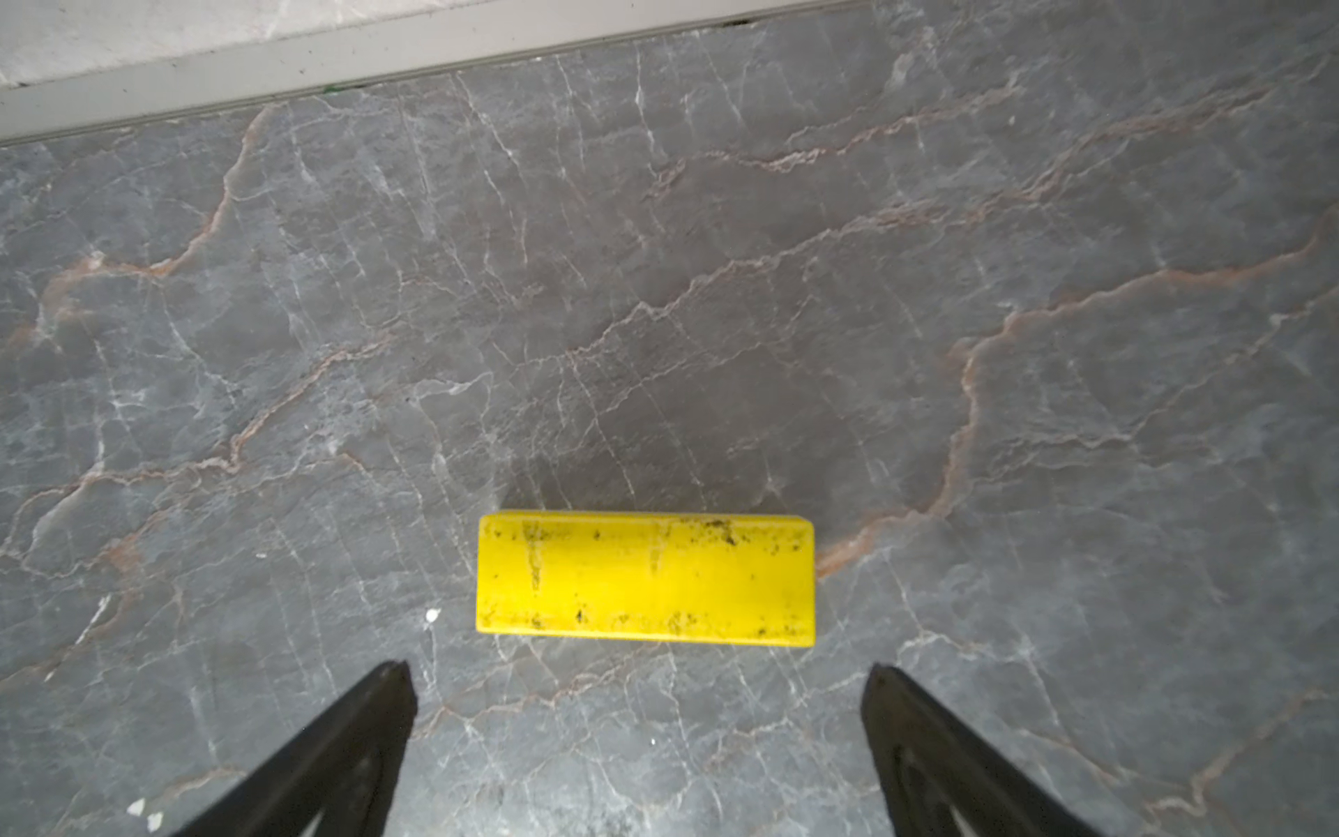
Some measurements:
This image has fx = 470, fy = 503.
Depth reading at the yellow block?
[A] 192 mm [B] 126 mm
=> B
